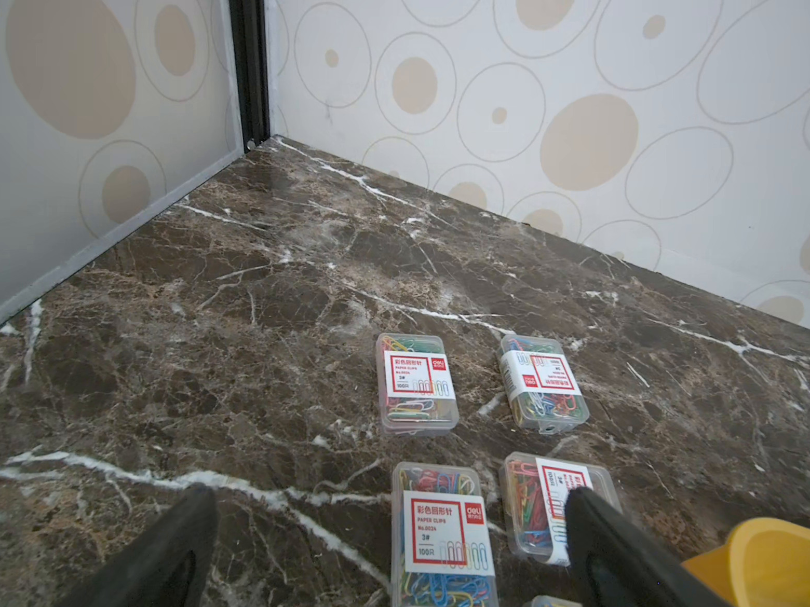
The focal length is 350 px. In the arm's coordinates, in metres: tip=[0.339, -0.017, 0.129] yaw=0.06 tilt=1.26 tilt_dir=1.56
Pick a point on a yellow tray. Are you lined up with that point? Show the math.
Yellow tray: at (788, 574)
Going straight down, the gripper lands at: (339, 589)
Error right in the picture: about 0.252 m
Error up in the picture: about 0.008 m
Picture right, in the arm's axes = (cos(yaw), sin(yaw)) = (cos(0.06), sin(0.06)) = (0.998, 0.060)
Picture up, in the arm's axes = (-sin(yaw), cos(yaw)) = (-0.060, 0.998)
Move = error right * picture right + error up * picture up = 0.252 * (0.998, 0.060) + 0.008 * (-0.060, 0.998) = (0.251, 0.023) m
Goal = tip + move = (0.339, -0.017) + (0.251, 0.023) = (0.590, 0.006) m
Distance to move = sqrt(0.251^2 + 0.023^2) = 0.252 m
Lined up (within 0.02 m)? 0.252 >= 0.02, so no
